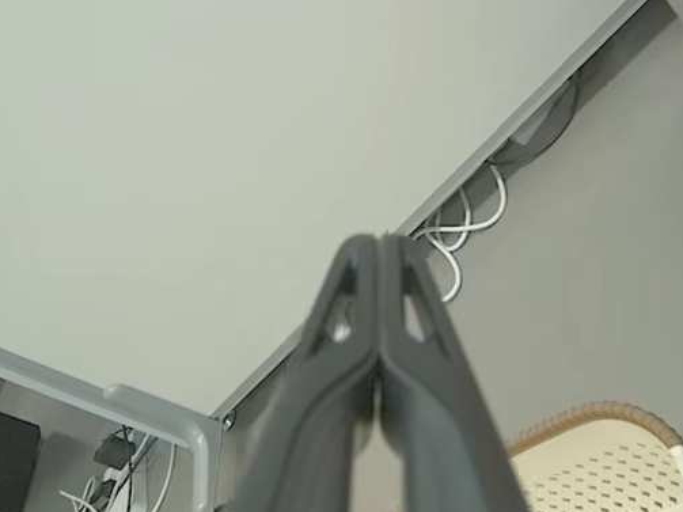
Tell me the distance from the viewpoint to the surface at (122, 79). Give it in centimetres.
73.2
Tell me the distance from the viewpoint to the surface at (670, 466). Give it in centimetres.
45.7
Tell me the distance from the viewpoint to the surface at (303, 12). Give it in centimetres.
70.1
Tell me the distance from the viewpoint to the surface at (185, 211). Give it in centimetres.
84.8
